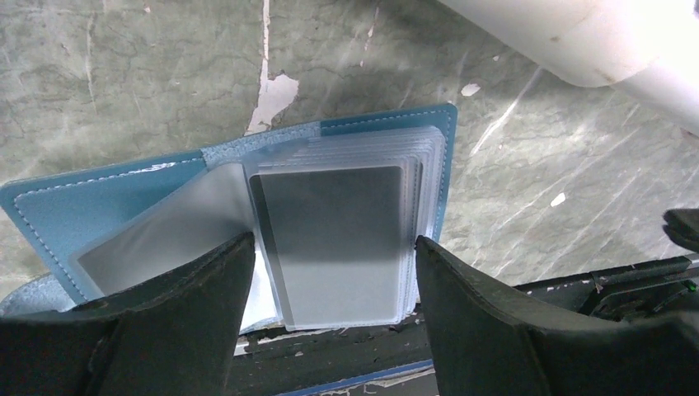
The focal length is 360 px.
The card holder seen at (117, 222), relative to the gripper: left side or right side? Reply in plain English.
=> Left!
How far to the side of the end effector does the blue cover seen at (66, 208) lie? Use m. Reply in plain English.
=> Estimate: 0.091 m to the left.
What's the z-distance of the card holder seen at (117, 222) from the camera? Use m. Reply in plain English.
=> About 0.129 m.
